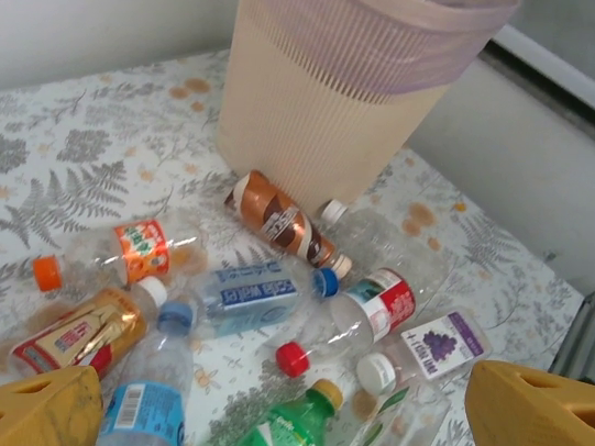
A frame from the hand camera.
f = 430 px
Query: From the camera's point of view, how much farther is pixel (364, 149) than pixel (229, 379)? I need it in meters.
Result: 0.091
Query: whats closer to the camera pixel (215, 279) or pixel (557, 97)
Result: pixel (215, 279)
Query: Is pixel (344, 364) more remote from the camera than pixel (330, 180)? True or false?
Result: false
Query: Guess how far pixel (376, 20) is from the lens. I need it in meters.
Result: 0.355
